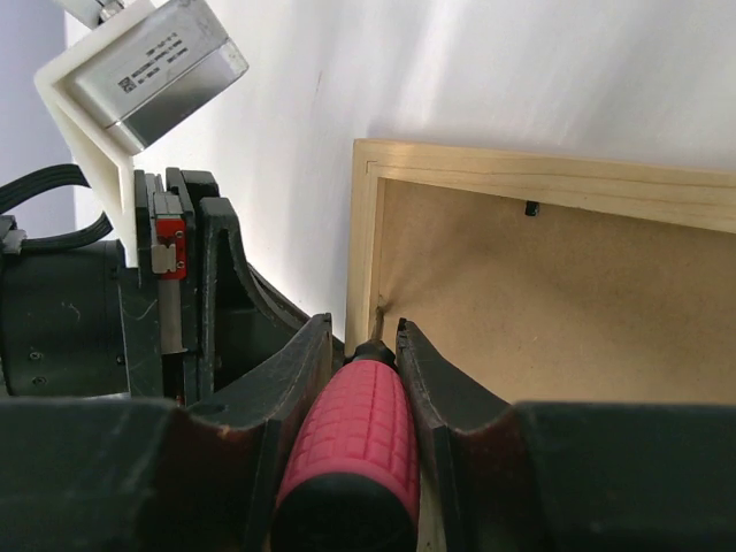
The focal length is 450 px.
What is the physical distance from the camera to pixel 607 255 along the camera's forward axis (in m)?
0.140

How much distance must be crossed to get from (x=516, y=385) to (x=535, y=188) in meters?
0.075

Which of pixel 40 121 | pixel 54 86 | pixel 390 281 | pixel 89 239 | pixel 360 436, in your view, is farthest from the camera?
pixel 40 121

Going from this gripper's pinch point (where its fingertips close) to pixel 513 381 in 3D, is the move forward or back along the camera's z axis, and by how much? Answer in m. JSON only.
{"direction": "forward", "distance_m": 0.023}

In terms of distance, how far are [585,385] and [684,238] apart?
5.8 cm

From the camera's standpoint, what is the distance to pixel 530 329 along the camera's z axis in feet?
0.536

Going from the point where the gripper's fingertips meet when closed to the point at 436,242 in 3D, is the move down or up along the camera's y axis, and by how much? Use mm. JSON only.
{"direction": "up", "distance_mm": 32}

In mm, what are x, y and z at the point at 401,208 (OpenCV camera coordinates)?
(14, -29, 195)

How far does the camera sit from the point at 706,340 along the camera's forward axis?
127 mm

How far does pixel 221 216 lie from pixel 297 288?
11.9 cm

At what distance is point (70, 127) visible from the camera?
0.384 feet

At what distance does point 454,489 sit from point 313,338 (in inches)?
2.86

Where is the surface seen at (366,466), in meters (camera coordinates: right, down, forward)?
(-0.001, 0.031, 0.074)

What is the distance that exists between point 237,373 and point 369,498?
0.120 meters

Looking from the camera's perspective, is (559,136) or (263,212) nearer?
(559,136)

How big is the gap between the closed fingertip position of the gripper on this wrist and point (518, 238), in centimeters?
6.4

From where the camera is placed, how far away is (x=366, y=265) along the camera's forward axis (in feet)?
0.698

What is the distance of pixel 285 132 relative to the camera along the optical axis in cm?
24.0

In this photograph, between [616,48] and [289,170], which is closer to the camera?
[616,48]

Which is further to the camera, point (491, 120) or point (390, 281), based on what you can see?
point (390, 281)

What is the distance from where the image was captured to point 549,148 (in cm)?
15.2

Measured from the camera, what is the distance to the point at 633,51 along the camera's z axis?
0.130 metres

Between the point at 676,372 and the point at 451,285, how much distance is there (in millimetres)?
81

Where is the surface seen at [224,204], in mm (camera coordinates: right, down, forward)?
(-50, -24, 154)

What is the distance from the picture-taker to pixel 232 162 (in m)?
0.278

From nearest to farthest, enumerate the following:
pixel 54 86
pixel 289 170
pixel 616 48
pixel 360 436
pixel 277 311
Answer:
1. pixel 360 436
2. pixel 54 86
3. pixel 616 48
4. pixel 277 311
5. pixel 289 170

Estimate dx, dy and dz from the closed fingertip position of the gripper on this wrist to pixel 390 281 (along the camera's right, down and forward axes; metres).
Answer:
(0.012, -0.015, 0.059)
